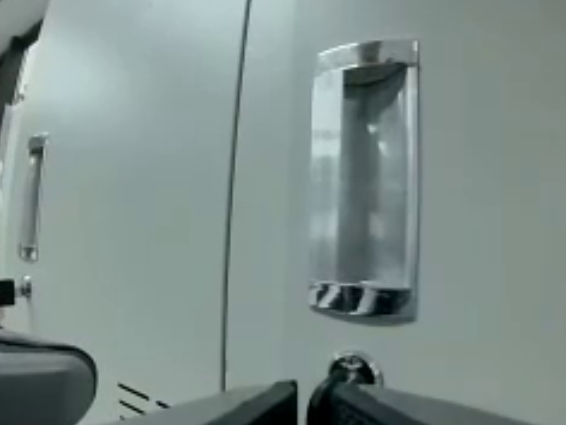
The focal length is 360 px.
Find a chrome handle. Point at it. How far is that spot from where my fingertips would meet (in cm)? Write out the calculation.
Where the fingertips would meet: at (294, 383), depth ~ 10.7 cm
Chrome handle: at (365, 142), depth ~ 14.1 cm
Forward = object depth - fingertip depth = 14.1 - 10.7 = 3.4 cm
Right of the fingertips ~ 2.6 cm
Down from the fingertips ~ -8.1 cm
Total distance = sqrt(forward**2 + right**2 + down**2) = sqrt(3.4**2 + 2.6**2 + (-8.1)**2) = 9.2 cm
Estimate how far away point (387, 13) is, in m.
0.141
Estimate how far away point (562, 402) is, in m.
0.101
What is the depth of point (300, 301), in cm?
14.7
